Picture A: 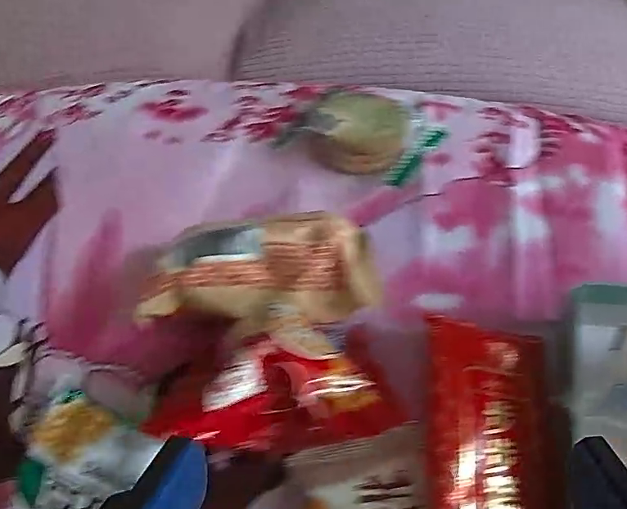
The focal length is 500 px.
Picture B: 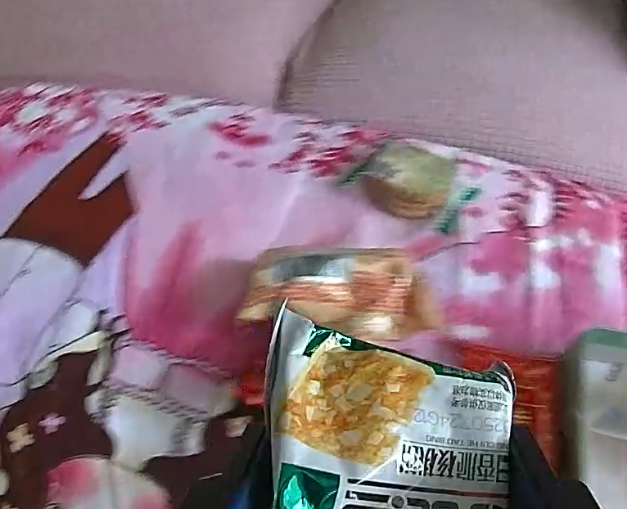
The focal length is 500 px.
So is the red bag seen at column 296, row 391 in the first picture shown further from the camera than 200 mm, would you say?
no
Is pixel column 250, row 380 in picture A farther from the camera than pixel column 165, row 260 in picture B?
no
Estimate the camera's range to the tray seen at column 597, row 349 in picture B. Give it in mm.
222
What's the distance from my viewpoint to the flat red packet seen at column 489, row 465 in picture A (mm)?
153
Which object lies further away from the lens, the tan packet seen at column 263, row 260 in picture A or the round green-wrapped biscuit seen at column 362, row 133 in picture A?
round green-wrapped biscuit
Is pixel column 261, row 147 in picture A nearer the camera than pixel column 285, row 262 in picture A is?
no
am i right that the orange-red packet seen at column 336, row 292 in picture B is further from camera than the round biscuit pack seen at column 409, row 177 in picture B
no
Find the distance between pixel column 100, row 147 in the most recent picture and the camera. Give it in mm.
337
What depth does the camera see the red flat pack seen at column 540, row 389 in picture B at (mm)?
230
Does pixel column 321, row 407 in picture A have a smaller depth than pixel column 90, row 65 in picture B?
yes
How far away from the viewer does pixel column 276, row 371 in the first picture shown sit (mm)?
153
